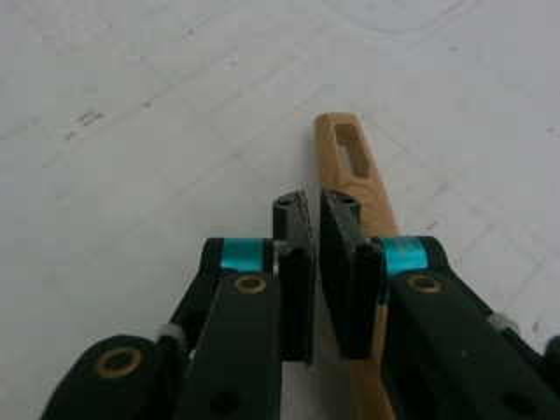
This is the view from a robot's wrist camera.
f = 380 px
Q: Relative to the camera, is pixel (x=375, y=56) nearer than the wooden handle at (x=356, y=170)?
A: no
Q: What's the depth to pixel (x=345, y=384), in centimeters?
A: 11.0 centimeters
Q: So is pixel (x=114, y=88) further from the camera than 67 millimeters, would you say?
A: yes
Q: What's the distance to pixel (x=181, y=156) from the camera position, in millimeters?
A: 135 millimeters
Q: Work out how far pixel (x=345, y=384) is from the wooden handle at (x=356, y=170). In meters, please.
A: 0.063 meters
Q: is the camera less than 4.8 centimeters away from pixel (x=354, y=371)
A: no
